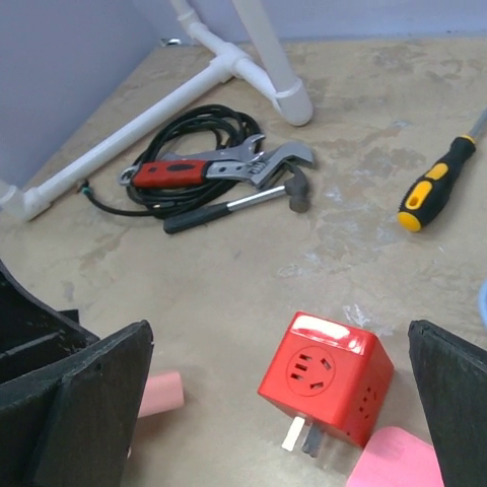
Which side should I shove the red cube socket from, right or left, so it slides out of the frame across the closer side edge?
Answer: Left.
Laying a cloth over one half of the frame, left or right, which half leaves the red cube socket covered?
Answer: Right.
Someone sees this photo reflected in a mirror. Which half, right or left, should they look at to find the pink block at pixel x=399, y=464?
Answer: Left.
